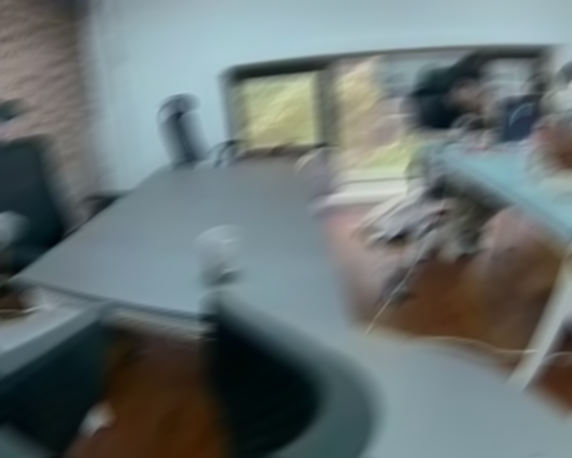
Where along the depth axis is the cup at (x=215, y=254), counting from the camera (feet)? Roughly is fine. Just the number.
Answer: 2
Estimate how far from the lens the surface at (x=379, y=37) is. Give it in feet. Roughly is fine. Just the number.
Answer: 8
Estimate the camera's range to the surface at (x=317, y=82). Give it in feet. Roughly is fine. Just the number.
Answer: 9
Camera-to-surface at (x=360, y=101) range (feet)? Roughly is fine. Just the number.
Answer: 9
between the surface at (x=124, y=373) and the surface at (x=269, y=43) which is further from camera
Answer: surface at (x=269, y=43)
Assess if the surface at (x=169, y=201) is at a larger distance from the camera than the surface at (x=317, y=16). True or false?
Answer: False.
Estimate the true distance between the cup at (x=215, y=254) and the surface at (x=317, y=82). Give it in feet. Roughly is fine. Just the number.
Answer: 8
